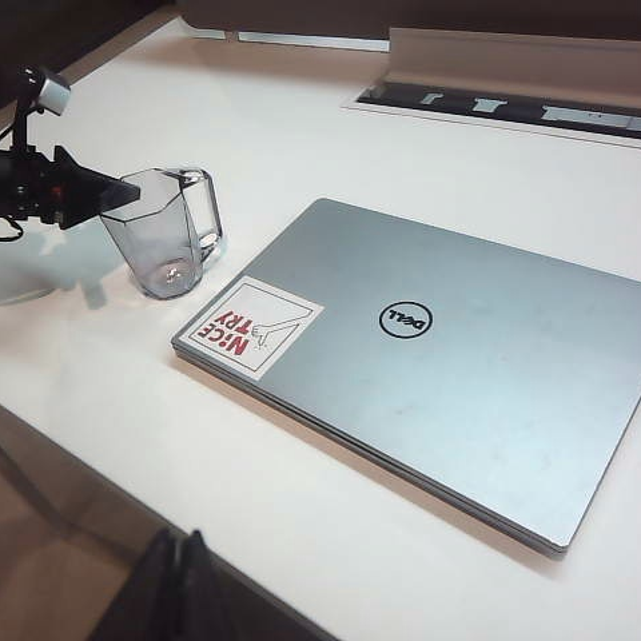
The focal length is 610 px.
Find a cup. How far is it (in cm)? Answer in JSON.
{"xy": [155, 233], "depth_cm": 53.5}
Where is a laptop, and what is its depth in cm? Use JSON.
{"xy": [485, 367], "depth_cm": 43.2}
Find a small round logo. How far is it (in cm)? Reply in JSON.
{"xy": [405, 319], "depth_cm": 48.0}
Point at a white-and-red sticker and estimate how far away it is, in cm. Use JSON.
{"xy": [255, 321], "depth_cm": 51.4}
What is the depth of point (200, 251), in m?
0.594
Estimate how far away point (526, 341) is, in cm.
44.0
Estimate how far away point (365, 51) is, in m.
0.885
